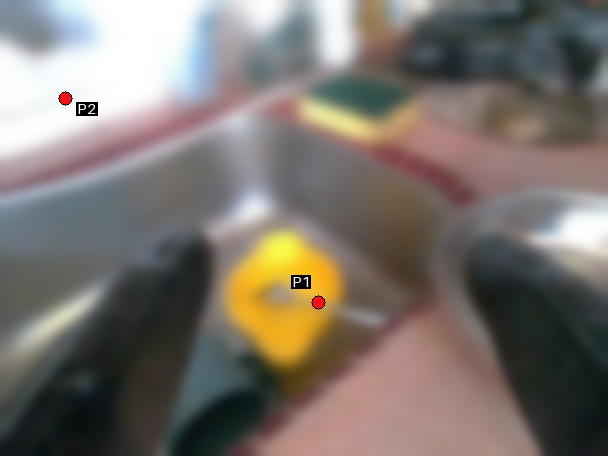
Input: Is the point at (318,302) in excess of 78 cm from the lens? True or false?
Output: false
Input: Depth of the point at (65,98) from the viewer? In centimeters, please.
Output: around 42.1 cm
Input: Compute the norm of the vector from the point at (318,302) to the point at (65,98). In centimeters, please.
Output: around 33.4 cm
